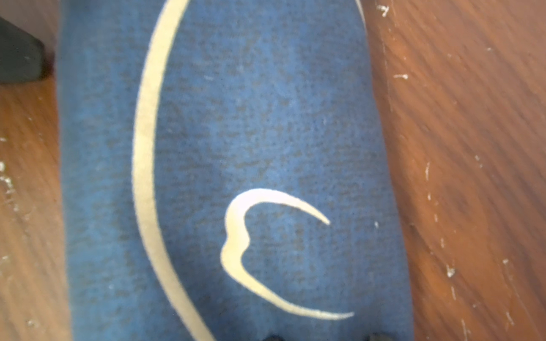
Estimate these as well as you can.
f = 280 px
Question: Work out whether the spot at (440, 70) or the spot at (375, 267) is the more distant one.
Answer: the spot at (440, 70)

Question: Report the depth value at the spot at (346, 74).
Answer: 9.9 cm

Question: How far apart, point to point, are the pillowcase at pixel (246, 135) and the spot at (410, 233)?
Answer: 7.3 cm

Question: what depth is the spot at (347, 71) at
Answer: 10.0 cm

